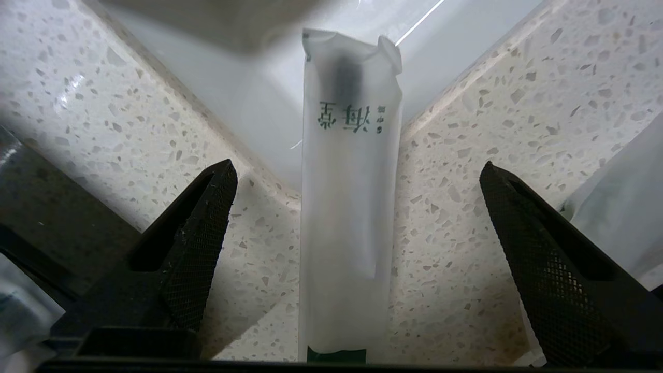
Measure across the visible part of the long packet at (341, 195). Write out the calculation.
Physical size ≈ 3.6 cm
Edges: (301, 195), (393, 196)
Size in the image = √((393 - 301)² + (196 - 195)²) = 92 px
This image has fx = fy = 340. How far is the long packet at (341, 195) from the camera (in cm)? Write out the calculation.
Depth = focal length · physical size / size in the image = 340 · 3.6 / 92 = 13.3 cm
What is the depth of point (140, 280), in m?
0.075
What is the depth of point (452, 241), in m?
0.143
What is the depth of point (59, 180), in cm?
12.8
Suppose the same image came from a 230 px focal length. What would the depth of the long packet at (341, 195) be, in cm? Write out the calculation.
Depth = focal length · physical size / size in the image = 230 · 3.6 / 92 = 9.0 cm
